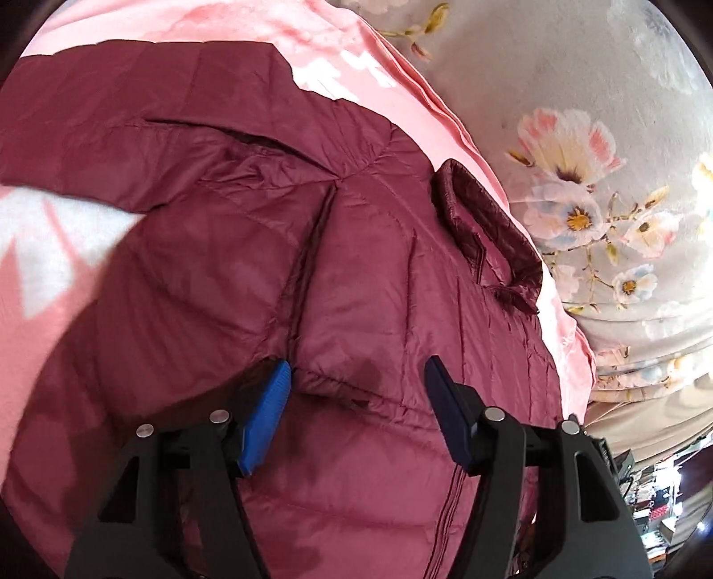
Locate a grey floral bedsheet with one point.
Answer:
(579, 112)

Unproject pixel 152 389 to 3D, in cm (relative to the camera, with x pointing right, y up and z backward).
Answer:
(-7.9, -3.9, -8.0)

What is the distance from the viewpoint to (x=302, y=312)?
0.436ft

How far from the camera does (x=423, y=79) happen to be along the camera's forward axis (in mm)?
356

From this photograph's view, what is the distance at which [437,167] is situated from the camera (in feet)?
1.123

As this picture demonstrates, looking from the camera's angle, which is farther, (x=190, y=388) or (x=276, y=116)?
(x=276, y=116)

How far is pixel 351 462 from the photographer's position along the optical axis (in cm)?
11.9

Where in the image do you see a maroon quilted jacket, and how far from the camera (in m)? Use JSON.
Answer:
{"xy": [356, 276], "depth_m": 0.160}

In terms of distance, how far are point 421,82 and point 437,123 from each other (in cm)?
8.2

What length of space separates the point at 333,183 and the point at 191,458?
178mm

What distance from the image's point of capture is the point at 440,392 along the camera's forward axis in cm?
9.7

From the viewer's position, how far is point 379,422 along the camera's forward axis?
13.7 cm

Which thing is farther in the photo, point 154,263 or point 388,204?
point 388,204

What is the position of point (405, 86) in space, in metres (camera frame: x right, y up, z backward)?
(0.086, 0.350, -0.369)

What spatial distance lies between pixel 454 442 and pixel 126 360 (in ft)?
0.412

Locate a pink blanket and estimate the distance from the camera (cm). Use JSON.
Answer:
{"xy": [379, 57], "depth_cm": 33.8}

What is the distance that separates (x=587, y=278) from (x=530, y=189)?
1.064 ft

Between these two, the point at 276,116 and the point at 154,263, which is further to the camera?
the point at 276,116

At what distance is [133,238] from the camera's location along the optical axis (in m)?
0.093

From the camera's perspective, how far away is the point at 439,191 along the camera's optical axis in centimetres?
27.5
